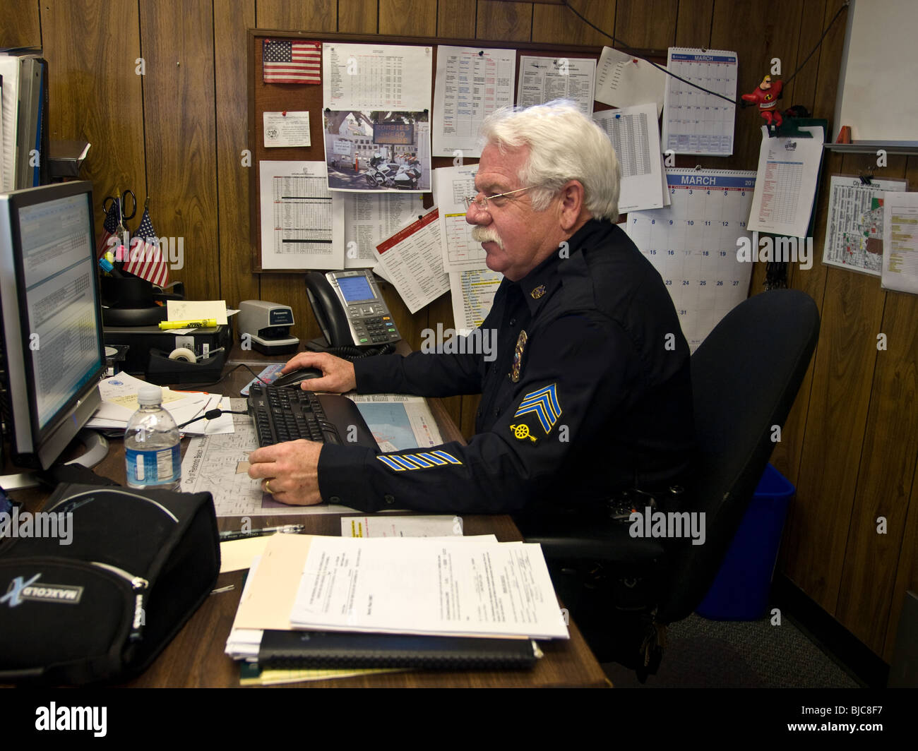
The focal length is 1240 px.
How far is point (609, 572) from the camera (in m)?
1.767
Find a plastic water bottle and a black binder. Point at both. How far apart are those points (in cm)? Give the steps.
Plastic water bottle: pixel (152, 445), depth ~ 167.0 cm
Black binder: pixel (393, 650), depth ~ 133.3 cm
Gap in the image plane ~ 39.7 cm
Depth gap = 167.0 - 133.3 = 33.7 cm
Straight-line distance = sqrt(gap in the image plane**2 + depth gap**2) = sqrt(39.7**2 + 33.7**2) = 52.1 cm
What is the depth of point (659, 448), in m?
1.802
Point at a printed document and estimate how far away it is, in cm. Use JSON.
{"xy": [428, 588], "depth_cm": 140.9}
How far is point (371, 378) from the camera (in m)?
2.175
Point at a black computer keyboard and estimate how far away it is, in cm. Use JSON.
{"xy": [306, 417], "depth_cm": 193.5}
